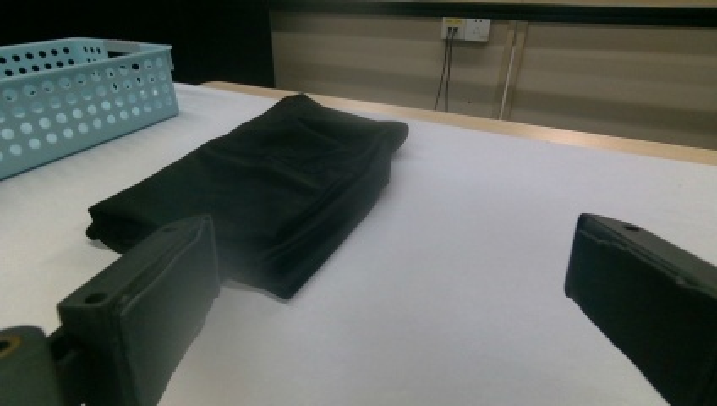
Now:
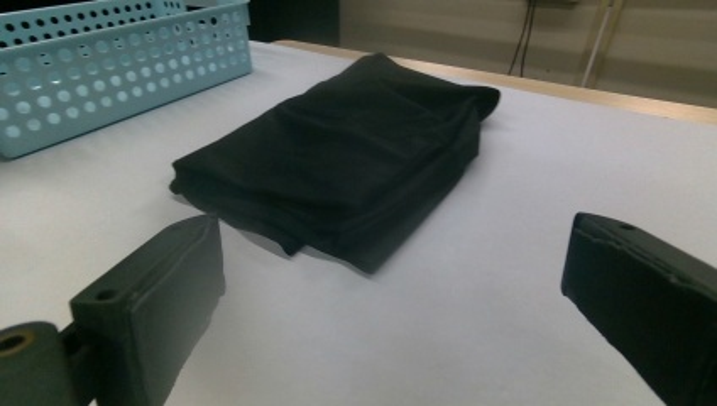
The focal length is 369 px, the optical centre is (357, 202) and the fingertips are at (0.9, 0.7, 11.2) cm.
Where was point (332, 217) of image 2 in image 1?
[249, 249]
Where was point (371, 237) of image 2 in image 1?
[286, 265]
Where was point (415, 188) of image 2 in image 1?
[328, 217]
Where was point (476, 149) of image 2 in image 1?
[386, 178]
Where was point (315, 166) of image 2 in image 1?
[235, 203]
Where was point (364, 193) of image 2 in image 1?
[280, 225]
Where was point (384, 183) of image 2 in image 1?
[299, 214]
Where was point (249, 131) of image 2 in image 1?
[171, 172]
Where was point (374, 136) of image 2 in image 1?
[292, 171]
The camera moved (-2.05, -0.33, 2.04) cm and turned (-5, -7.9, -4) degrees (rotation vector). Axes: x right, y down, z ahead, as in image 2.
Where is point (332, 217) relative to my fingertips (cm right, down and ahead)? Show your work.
Match in image 1: (249, 249)
Lens distortion: small
Corrected for the turn = (249, 249) rotated by (5, 7.9, 4) degrees = (301, 210)
Disparity in x = 301 - 332 = -31 px
Pixels from centre = 301 - 357 = -56 px
Depth = (focal length * move right - pixels from centre * move ahead) / disparity = (369 * (-2.05) - (-56) * 2.04) / (-31) = (-756.45 - (-114.24)) / (-31) = -642.21 / (-31) = 20.7 cm
Right of the camera = (x - centre x) * depth / focal length = (332 - 357) * 20.7 / 369 = -1.4 cm
Down from the camera = (y - centre y) * depth / focal length = (217 - 202) * 20.7 / 369 = 0.8 cm
Offset = (right, down, depth) - fingertips = (-1.4, 0.8, 20.7) - (0.9, 0.7, 11.2) = (-2.3, 0.1, 9.5) cm
Between the fingers? no
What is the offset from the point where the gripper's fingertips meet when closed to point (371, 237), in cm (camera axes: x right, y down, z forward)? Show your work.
Match in image 1: (286, 265)
Lens distortion: small
Corrected for the turn = (286, 265) rotated by (5, 7.9, 4) degrees = (335, 228)
Disparity in x = 335 - 371 = -36 px
Pixels from centre = 335 - 357 = -22 px
Depth = (focal length * move right - pixels from centre * move ahead) / disparity = (369 * (-2.05) - (-22) * 2.04) / (-36) = (-756.45 - (-44.88)) / (-36) = -711.57 / (-36) = 19.8 cm
Right of the camera = (x - centre x) * depth / focal length = (371 - 357) * 19.8 / 369 = 0.8 cm
Down from the camera = (y - centre y) * depth / focal length = (237 - 202) * 19.8 / 369 = 1.9 cm
Offset = (right, down, depth) - fingertips = (0.8, 1.9, 19.8) - (0.9, 0.7, 11.2) = (-0.1, 1.2, 8.6) cm
Between the fingers? no
